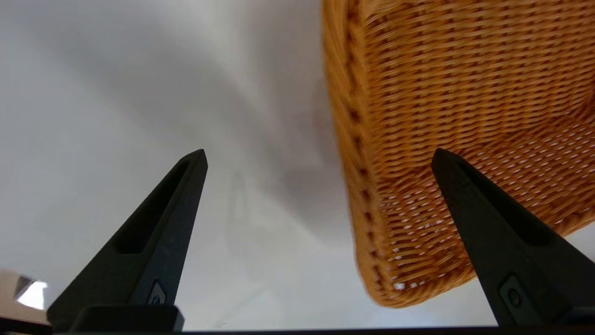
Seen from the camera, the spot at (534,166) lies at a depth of 9.3 inches.
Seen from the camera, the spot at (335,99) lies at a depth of 4.6 inches.
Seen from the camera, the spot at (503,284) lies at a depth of 3.2 inches.
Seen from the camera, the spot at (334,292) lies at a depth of 11.6 inches.
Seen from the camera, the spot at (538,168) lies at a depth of 9.2 inches.
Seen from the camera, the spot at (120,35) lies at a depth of 6.0 inches.
